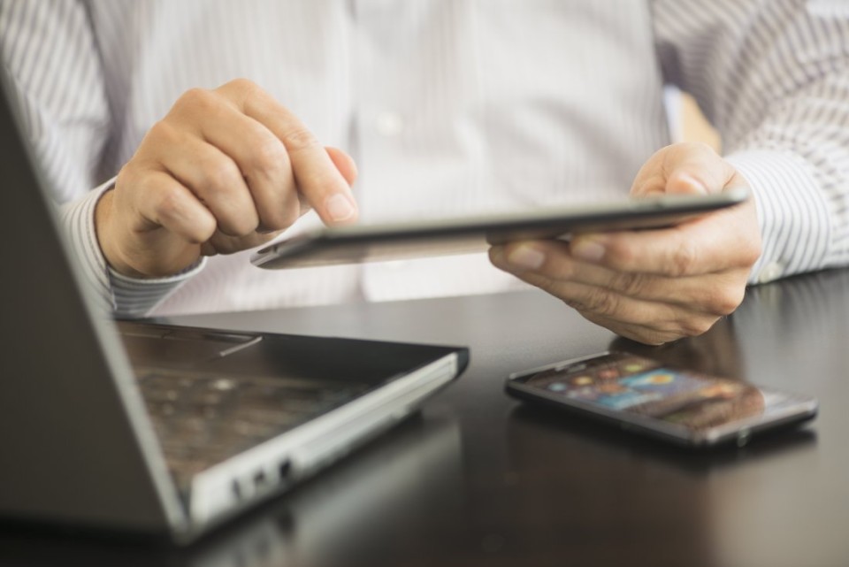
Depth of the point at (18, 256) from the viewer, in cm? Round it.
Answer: 45 centimeters
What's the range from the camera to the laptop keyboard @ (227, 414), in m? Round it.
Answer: 0.55 meters
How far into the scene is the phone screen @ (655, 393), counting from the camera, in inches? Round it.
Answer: 24 inches
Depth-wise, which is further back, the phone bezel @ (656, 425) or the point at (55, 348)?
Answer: the phone bezel @ (656, 425)
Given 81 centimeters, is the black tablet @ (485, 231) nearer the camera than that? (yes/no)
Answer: yes
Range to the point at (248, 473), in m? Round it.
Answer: 0.50 meters
